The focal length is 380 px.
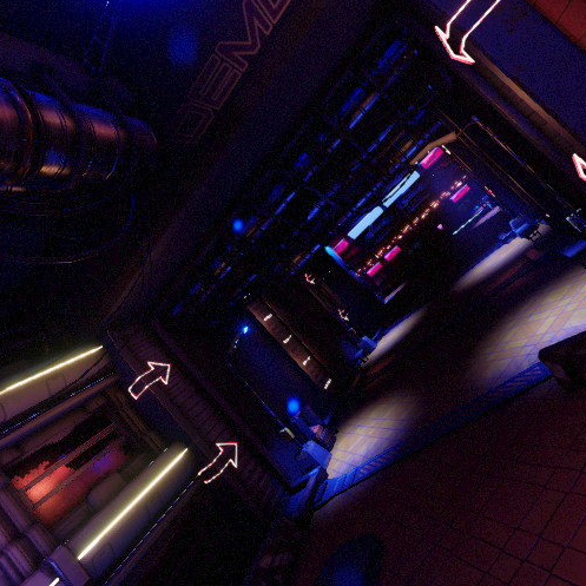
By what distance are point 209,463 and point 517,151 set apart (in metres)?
16.1

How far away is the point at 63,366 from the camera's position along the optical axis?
1133cm

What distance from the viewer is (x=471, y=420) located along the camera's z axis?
33.0 ft

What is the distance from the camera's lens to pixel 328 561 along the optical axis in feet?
29.7

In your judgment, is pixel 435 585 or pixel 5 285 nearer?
pixel 435 585

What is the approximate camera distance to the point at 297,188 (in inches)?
519

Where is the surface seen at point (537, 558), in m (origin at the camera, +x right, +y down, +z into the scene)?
(3.52, 3.88, 5.73)

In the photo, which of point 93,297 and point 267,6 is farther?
point 93,297

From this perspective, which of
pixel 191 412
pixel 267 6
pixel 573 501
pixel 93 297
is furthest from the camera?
pixel 191 412

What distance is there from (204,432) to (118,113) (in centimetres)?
1038

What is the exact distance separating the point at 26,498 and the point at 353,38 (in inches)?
583

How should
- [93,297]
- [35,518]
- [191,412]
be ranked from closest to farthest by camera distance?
[35,518] < [93,297] < [191,412]

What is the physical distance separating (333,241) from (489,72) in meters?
36.2

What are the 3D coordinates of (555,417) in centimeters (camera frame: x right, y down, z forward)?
(522, 252, 799)

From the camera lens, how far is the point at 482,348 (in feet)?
44.2

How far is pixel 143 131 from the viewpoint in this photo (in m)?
9.49

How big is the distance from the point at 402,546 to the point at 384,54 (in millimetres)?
12678

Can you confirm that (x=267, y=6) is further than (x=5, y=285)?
No

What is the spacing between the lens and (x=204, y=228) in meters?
12.5

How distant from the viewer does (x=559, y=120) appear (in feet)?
24.5

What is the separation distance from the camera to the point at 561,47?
7.25m

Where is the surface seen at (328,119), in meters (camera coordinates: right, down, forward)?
(0.99, -5.15, 11.52)

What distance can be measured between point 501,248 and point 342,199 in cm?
1018
